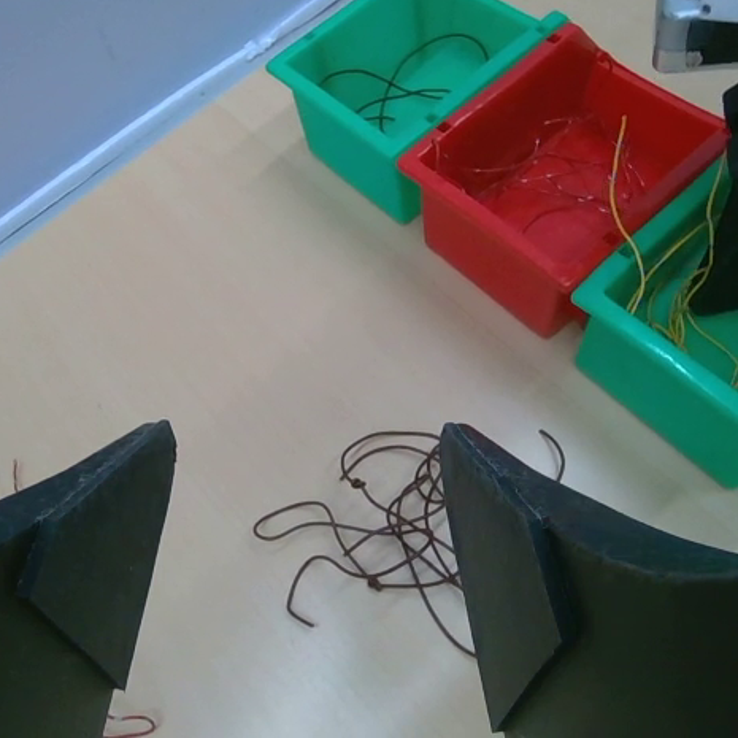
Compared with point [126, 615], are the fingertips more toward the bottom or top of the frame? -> top
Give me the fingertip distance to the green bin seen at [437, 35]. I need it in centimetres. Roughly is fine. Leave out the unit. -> 42
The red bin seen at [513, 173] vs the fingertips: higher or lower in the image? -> higher
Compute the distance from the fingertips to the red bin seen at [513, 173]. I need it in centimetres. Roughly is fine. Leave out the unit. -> 32
